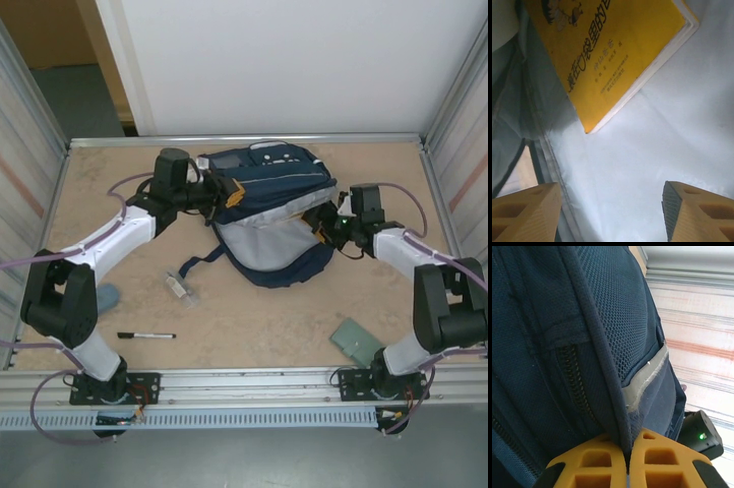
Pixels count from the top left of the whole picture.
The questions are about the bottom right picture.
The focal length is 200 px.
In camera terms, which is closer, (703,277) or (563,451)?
(563,451)

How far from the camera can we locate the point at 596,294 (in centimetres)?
7.1

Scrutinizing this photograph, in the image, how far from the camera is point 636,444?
74mm

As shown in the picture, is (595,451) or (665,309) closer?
(595,451)

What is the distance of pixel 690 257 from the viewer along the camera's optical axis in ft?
2.19

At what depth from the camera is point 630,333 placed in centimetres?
8.5

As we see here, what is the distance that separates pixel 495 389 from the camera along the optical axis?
0.253ft

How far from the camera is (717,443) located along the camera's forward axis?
281 millimetres

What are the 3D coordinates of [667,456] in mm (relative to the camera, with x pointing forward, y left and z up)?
(71, -20, -33)

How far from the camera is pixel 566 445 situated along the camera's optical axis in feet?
0.28

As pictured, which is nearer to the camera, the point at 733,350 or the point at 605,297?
the point at 605,297

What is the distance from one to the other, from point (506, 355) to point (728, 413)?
2.294 ft

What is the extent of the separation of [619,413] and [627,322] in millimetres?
39

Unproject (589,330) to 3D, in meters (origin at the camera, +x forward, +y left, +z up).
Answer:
(0.063, 0.007, 0.011)

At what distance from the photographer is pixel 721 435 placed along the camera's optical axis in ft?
2.04
